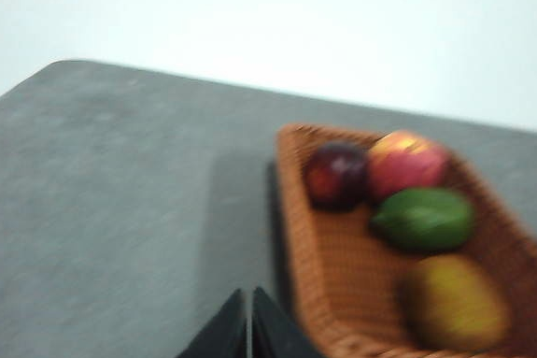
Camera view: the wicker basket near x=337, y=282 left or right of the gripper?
right
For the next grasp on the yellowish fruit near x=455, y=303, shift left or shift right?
right
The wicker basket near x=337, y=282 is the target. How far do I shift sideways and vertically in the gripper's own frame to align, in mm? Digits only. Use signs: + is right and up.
[66, -104]
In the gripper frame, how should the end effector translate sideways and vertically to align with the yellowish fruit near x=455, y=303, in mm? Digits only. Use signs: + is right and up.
[127, -83]
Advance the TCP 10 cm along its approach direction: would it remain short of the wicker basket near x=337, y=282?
yes
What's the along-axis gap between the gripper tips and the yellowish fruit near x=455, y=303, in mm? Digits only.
121
